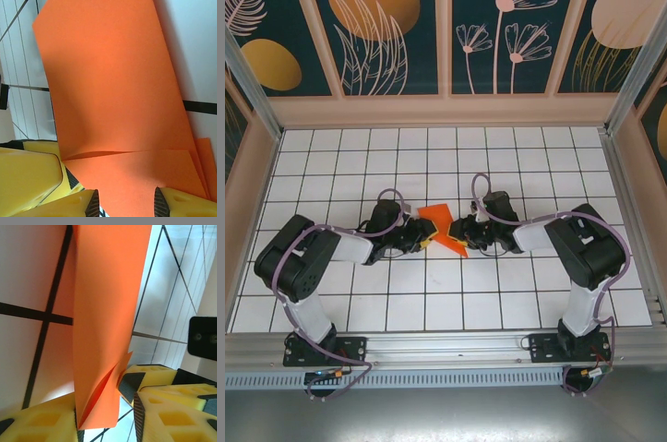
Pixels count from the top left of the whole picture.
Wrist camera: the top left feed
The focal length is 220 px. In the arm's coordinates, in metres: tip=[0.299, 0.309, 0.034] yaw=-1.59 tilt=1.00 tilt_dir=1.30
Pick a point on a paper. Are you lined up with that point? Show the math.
Paper: at (112, 85)
Spot straight below the gripper: (153, 188)
Gap right in the picture ≈ -0.026 m
Gap up in the picture ≈ 0.047 m
Picture right, in the arm's axes = (cos(yaw), sin(yaw)) = (cos(-1.59), sin(-1.59)) = (-0.019, -1.000)
Picture up, in the arm's axes = (-sin(yaw), cos(yaw)) = (1.000, -0.019)
Move = gap right * picture right + gap up * picture up = -0.026 * (-0.019, -1.000) + 0.047 * (1.000, -0.019) = (0.047, 0.025) m
New position = tip + move = (0.299, 0.309) + (0.047, 0.025) = (0.346, 0.334) m
Length of the move = sqrt(0.047^2 + 0.025^2) = 0.053 m
Lined up (within 0.02 m)? 0.053 >= 0.02, so no
